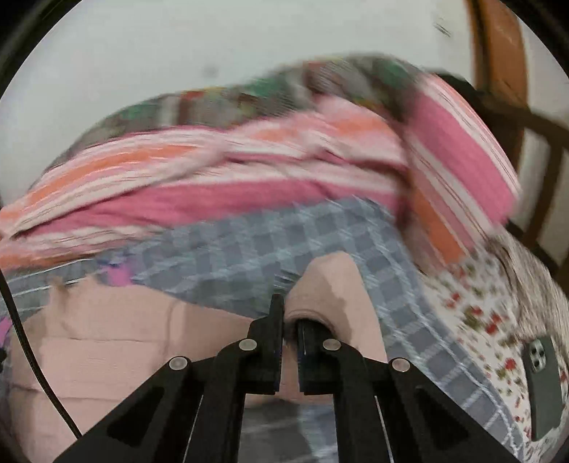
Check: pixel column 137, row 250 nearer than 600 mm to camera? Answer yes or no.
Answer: Yes.
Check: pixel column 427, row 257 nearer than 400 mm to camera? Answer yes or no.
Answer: Yes.
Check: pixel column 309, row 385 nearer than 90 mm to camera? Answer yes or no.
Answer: Yes.
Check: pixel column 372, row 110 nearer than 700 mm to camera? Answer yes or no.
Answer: Yes.
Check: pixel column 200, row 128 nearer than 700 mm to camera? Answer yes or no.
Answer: Yes.
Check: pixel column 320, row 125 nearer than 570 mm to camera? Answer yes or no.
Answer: Yes.
